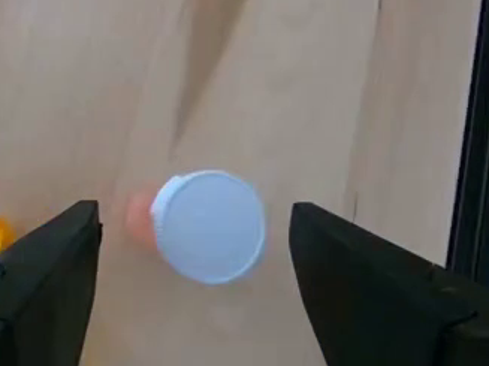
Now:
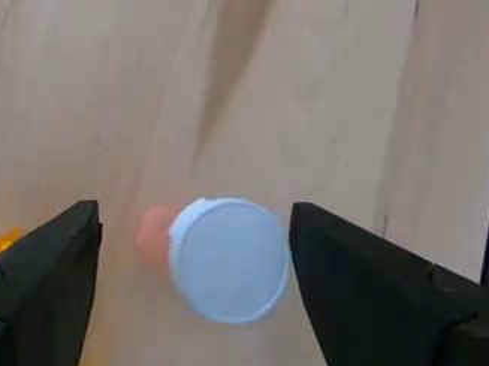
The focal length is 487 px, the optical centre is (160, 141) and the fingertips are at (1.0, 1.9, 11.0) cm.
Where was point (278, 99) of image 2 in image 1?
[251, 93]
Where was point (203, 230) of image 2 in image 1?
[186, 197]
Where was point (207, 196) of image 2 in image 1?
[186, 173]
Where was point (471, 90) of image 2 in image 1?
[432, 87]
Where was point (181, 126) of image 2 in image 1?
[159, 118]
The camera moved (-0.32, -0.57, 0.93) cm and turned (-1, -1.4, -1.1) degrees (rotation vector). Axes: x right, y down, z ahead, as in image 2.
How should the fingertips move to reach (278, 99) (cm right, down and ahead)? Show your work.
Match in image 1: (251, 93)
Lens distortion: small, but the parallax is too slight for a reliable depth
Estimated depth ≈ 17.6 cm
Right of the camera = (x - centre x) * depth / focal length = (278 - 160) * 17.6 / 487 = 4.3 cm
Down from the camera = (y - centre y) * depth / focal length = (99 - 141) * 17.6 / 487 = -1.5 cm
Offset = (right, down, depth) - fingertips = (4.3, -1.5, 17.6) - (1.0, 1.9, 11.0) = (3.3, -3.4, 6.6) cm
Between the fingers? no
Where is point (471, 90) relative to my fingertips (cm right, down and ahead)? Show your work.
Match in image 1: (432, 87)
Lens distortion: small, but the parallax is too slight for a reliable depth
Estimated depth ≈ 19.6 cm
Right of the camera ≈ 12.7 cm
Down from the camera ≈ -2.1 cm
Offset = (right, down, depth) - fingertips = (12.7, -2.1, 19.6) - (1.0, 1.9, 11.0) = (11.7, -4.0, 8.6) cm
Between the fingers? no
